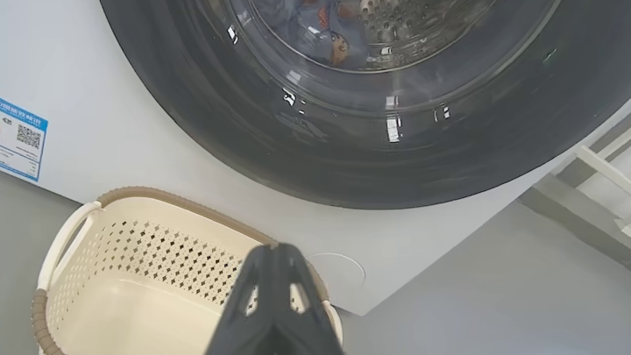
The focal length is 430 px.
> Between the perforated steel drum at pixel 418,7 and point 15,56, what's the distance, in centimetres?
40.6
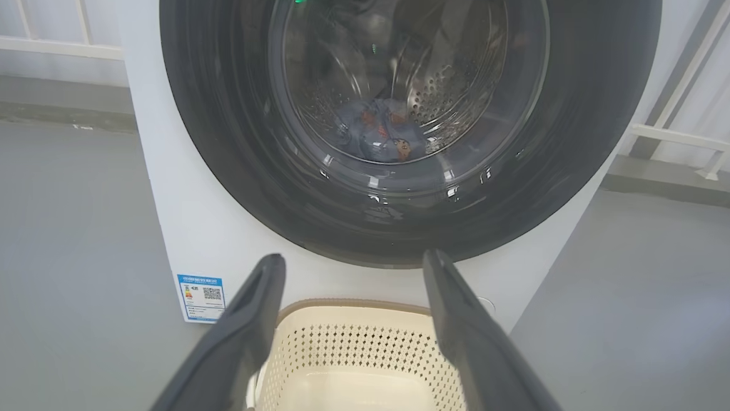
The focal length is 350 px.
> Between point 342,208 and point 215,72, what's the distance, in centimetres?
20.0
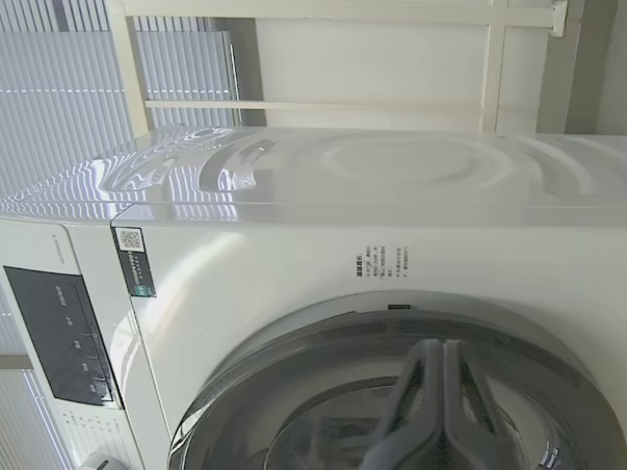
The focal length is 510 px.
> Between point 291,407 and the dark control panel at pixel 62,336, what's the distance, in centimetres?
20.7
